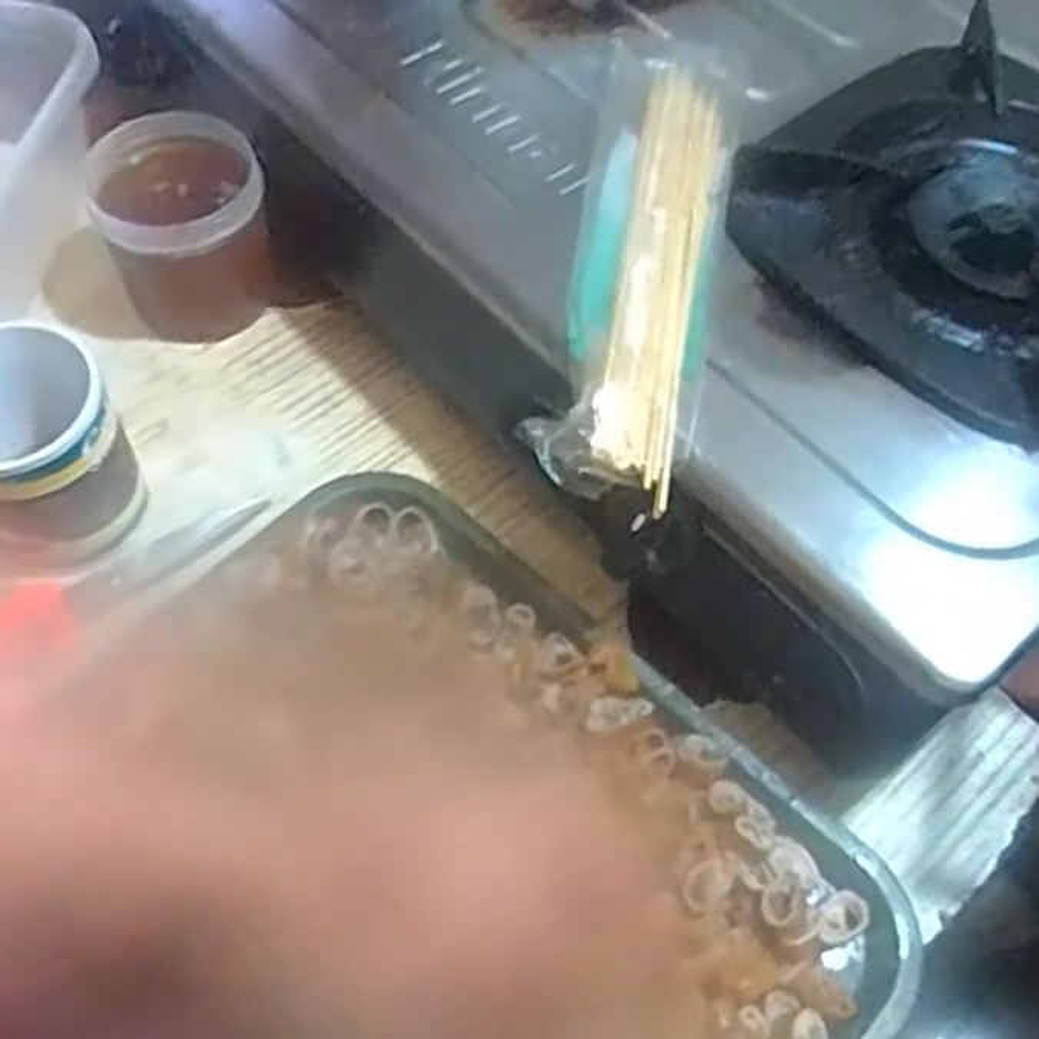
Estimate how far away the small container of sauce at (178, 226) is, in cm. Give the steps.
Endpoints: (178, 110), (178, 343)
True span ≈ 12.6 cm
Span in pixels = 343 − 110 = 233 px
Focal length ≈ 1100 px
Distance = focal length × true span / span in pixels = 1100 × 12.6 / 233 = 59.5 cm
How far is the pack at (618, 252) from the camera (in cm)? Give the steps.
Endpoints: (694, 69), (587, 499)
True span ≈ 19.7 cm
Span in pixels = √((694 − 587)² + (499 − 69)²) = 443 px
Distance = focal length × true span / span in pixels = 1100 × 19.7 / 443 = 48.9 cm
